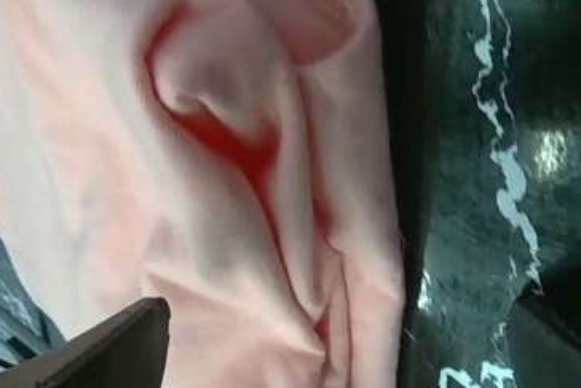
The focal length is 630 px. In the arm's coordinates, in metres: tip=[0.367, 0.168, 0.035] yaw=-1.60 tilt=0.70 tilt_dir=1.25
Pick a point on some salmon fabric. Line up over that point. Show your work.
Salmon fabric: at (149, 66)
Going straight down, the gripper lands at: (383, 268)
Error right in the picture: about -0.026 m
Error up in the picture: about 0.061 m
Picture right, in the arm's axes = (cos(yaw), sin(yaw)) = (cos(-1.60), sin(-1.60)) = (-0.029, -1.000)
Picture up, in the arm's axes = (-sin(yaw), cos(yaw)) = (1.000, -0.029)
Move = error right * picture right + error up * picture up = -0.026 * (-0.029, -1.000) + 0.061 * (1.000, -0.029) = (0.062, 0.024) m
Target = tip + move = (0.367, 0.168) + (0.062, 0.024) = (0.429, 0.192) m
Length of the move = sqrt(0.062^2 + 0.024^2) = 0.066 m
Already lined up (within 0.02 m)? 0.066 >= 0.02, so no
